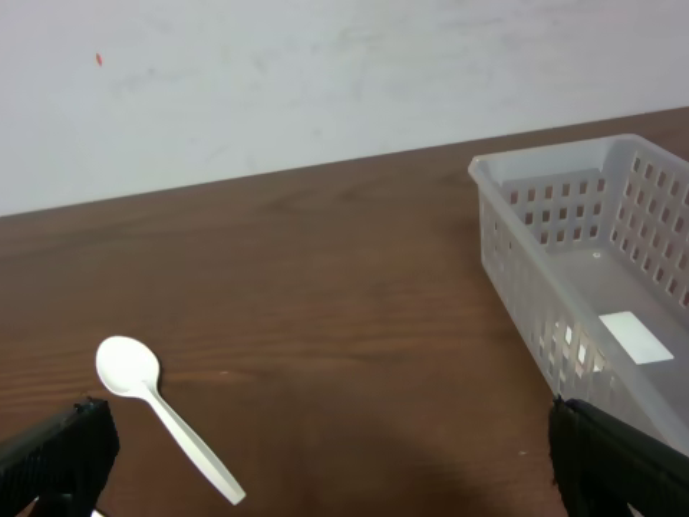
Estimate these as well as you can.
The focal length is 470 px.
Looking at this photo, would you say pixel x=353, y=471 is nearer to the camera than pixel x=490, y=358? Write 1 for yes and 0 for no. 1
Looking at this photo, would you say pixel x=422, y=414 is nearer to the camera than pixel x=234, y=214? Write 1 for yes and 0 for no. 1
Looking at this photo, would you say pixel x=220, y=378 is nearer to the camera than pixel x=102, y=259? Write 1 for yes and 0 for no. 1
distance pixel x=234, y=214 and pixel x=470, y=385
Use inches. roughly 13 inches
